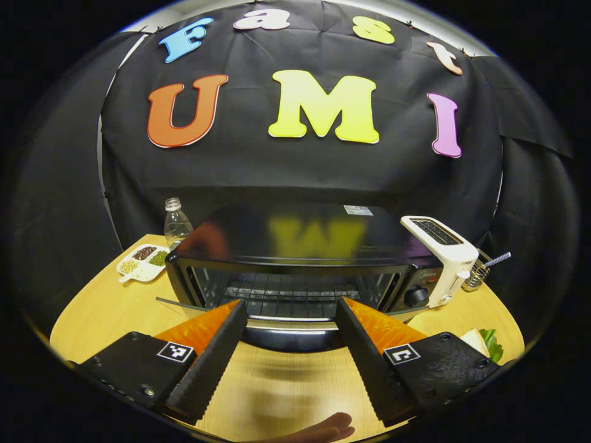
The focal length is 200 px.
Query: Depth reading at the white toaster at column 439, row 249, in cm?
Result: approx. 26.4 cm
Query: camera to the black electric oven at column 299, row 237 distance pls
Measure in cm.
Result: approx. 22.9 cm
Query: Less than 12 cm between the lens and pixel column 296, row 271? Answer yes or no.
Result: no
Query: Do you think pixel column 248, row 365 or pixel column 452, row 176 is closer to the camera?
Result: pixel column 248, row 365
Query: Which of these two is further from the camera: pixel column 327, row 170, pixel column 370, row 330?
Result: pixel column 327, row 170
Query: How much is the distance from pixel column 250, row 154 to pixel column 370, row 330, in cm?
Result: approx. 56.1 cm
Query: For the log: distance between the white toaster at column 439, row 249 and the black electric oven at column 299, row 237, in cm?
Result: approx. 24.4 cm
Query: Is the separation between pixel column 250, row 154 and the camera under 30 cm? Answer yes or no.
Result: no
